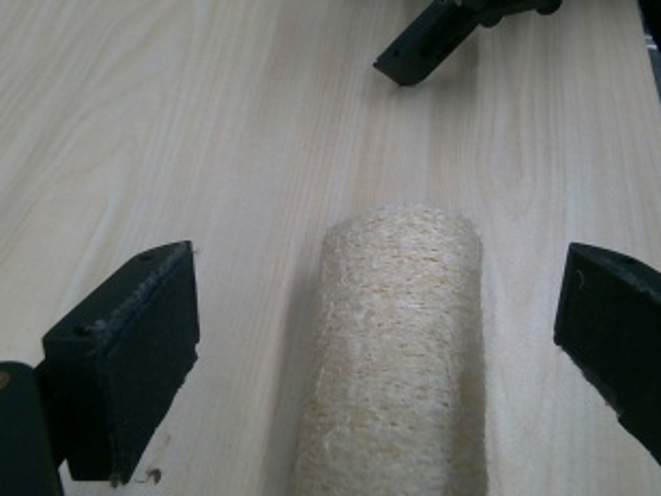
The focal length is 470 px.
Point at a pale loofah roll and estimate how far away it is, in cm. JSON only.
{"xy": [391, 428], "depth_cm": 10.2}
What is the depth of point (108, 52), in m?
0.224
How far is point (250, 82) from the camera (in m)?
0.216
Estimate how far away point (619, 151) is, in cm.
20.2
